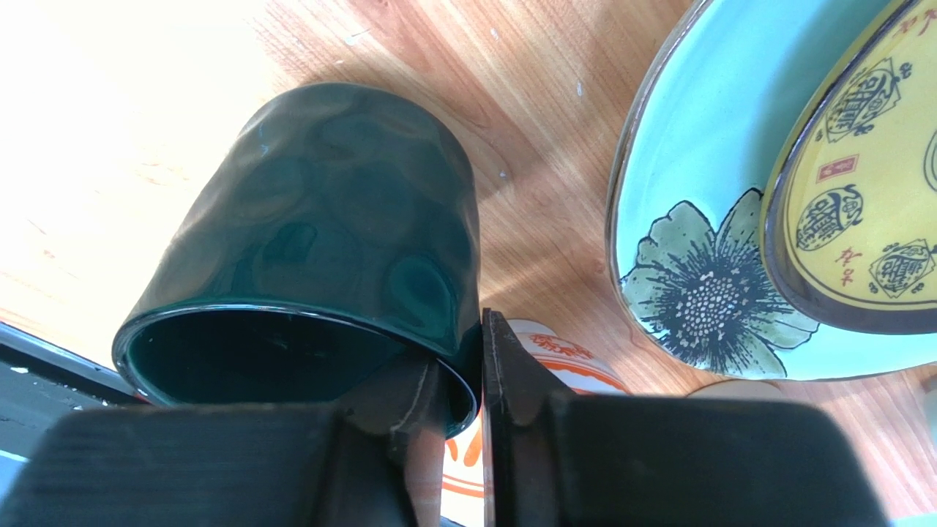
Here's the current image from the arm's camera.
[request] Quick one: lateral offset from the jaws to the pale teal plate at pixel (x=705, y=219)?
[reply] Right: 8.0cm
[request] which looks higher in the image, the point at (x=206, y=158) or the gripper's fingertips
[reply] The point at (x=206, y=158)
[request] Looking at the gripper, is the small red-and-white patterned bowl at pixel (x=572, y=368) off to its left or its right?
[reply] Right
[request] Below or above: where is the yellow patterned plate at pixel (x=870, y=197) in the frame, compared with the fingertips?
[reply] Above
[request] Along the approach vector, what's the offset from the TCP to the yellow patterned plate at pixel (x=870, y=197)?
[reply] About 2.6cm
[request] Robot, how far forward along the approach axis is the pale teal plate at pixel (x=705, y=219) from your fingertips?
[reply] About 2.7cm
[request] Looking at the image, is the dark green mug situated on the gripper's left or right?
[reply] Left
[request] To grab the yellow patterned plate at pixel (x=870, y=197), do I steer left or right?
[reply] Right
